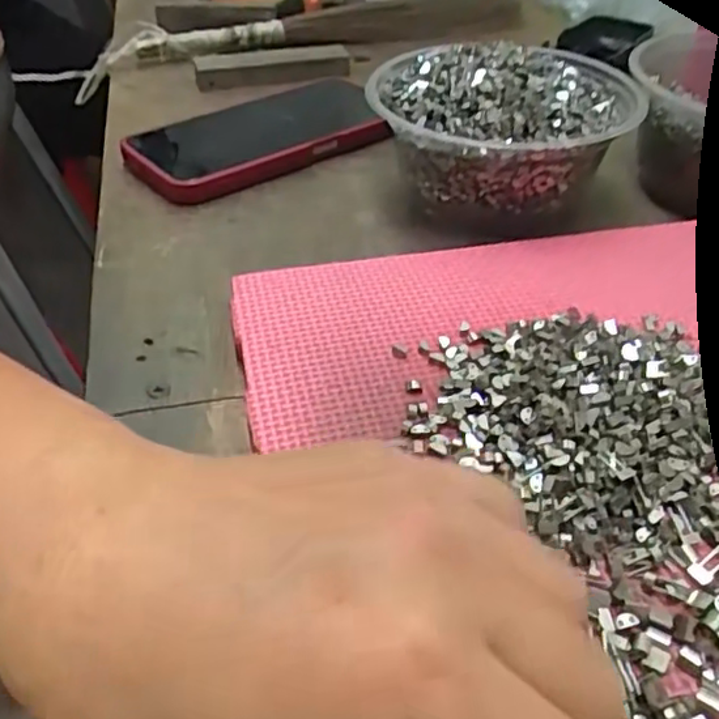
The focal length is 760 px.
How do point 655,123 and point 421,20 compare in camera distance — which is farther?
point 421,20

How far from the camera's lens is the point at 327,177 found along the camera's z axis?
1.469 ft

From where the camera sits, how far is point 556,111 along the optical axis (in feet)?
1.157

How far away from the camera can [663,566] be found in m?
0.221

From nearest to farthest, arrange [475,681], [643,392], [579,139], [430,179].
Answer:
1. [475,681]
2. [643,392]
3. [579,139]
4. [430,179]

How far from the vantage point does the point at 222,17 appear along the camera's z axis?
62.4cm

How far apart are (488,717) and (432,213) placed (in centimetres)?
32.1

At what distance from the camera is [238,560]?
0.425 ft

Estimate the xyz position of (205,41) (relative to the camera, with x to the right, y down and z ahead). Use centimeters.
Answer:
(-12.0, -25.0, 59.5)

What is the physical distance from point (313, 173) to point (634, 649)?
0.326 m

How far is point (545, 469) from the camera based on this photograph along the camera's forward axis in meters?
0.243

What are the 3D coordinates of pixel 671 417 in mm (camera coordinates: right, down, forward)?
(104, 19, 252)

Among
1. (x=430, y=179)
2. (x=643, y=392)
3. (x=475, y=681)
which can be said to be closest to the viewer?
(x=475, y=681)

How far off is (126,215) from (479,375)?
0.232m

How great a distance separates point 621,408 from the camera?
0.252m

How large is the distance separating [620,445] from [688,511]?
0.092 feet

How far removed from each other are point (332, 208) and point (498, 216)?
0.097m

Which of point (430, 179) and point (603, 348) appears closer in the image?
point (603, 348)

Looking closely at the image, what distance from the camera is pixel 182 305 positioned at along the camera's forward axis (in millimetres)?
346

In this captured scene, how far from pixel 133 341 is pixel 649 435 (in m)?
0.208

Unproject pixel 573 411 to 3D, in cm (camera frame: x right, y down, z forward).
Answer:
(7.1, 1.7, 25.4)

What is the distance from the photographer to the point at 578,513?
0.232m

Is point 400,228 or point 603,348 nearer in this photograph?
point 603,348
